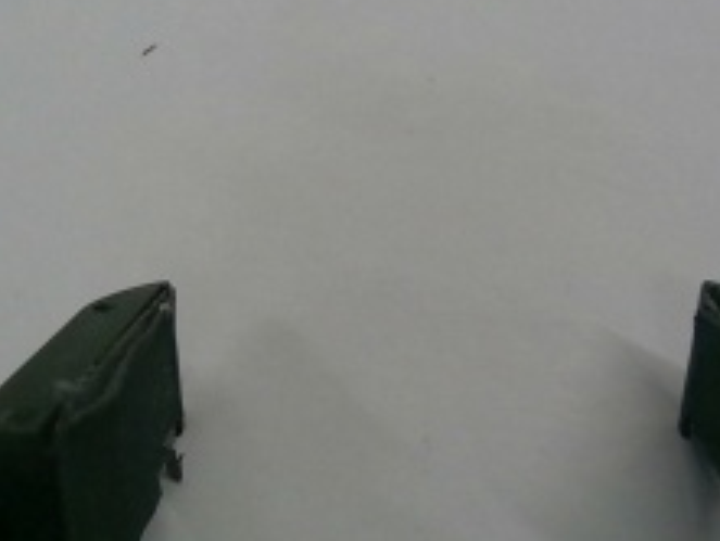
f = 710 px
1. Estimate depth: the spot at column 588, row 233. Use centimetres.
Roughly 11.9 centimetres from the viewpoint.
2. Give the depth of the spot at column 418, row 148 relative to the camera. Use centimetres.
It's 12.9 centimetres away.
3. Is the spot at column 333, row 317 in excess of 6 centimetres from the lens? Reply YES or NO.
YES
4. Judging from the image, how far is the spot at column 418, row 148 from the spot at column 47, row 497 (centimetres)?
roughly 8.7 centimetres
